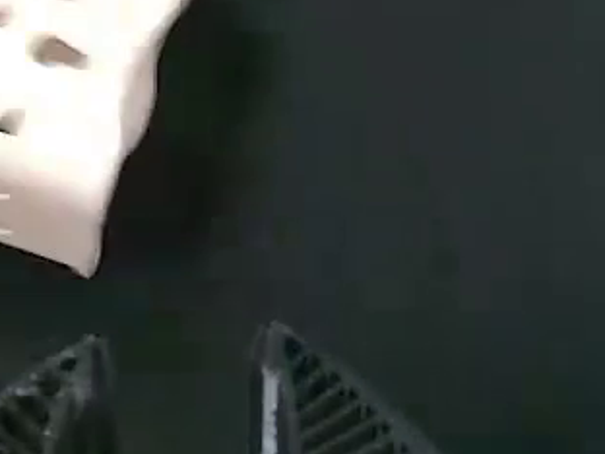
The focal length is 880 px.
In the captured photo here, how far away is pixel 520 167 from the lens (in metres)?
0.362

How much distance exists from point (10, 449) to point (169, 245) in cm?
20.6

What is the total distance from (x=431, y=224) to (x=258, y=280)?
0.072m

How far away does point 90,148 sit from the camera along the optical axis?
0.825 feet

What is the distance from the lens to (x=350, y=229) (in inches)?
13.09

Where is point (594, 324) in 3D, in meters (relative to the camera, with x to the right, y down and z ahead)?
(0.106, 0.036, 0.344)

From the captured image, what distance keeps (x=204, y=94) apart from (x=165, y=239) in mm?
62

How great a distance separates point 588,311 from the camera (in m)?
0.346

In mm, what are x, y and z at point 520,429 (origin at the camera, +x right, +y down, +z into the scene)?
(75, 70, 321)

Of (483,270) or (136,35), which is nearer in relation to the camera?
(136,35)

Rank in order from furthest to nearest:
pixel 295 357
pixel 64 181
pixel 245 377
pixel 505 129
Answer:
pixel 505 129
pixel 245 377
pixel 64 181
pixel 295 357

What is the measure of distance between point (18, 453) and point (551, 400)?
0.257 meters

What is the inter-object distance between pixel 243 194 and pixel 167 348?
0.065m

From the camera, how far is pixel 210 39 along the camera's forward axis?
0.344 m

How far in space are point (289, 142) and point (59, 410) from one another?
0.768ft

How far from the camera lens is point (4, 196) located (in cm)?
25.4

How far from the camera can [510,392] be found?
326 millimetres

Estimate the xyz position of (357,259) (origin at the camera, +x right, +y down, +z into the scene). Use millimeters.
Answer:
(20, 12, 329)

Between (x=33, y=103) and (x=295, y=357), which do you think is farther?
(x=33, y=103)

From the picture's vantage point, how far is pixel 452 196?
35.0cm

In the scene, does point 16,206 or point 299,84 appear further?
point 299,84

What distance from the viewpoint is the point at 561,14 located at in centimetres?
39.6

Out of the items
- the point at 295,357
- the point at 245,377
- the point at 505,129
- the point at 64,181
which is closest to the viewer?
the point at 295,357
